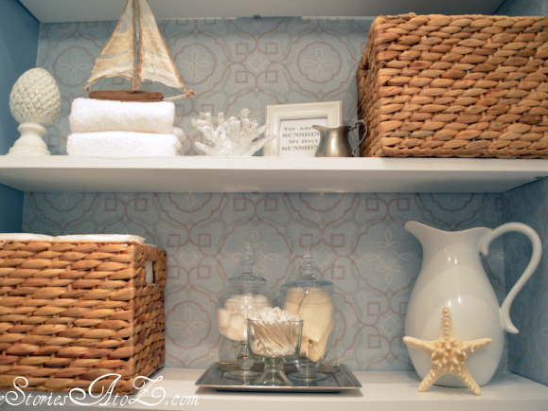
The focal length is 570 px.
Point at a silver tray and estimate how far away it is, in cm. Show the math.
Location: (327, 385)
Endpoints: (198, 380), (361, 385)
Span in pixels = sqrt((361 - 198)^2 + (385 - 380)^2) = 163 px
Real span: about 27.2 cm
Distance = focal length * real span / span in pixels = 570 * 27.2 / 163 = 95.1 cm
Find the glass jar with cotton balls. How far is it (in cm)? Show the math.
Location: (240, 309)
Endpoints: (237, 379), (248, 242)
Span in pixels = sqrt((248 - 237)^2 + (379 - 242)^2) = 137 px
Real span: about 24.3 cm
Distance = focal length * real span / span in pixels = 570 * 24.3 / 137 = 101.1 cm
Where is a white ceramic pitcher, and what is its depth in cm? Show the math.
Location: (462, 295)
Endpoints: (454, 384), (468, 229)
Span in pixels = sqrt((468 - 454)^2 + (384 - 229)^2) = 156 px
Real span: about 26.6 cm
Distance = focal length * real span / span in pixels = 570 * 26.6 / 156 = 97.2 cm
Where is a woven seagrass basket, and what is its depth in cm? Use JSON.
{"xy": [58, 314], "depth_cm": 91.2}
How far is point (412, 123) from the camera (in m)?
0.918
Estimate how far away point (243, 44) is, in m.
1.197
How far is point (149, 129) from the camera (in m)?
0.984
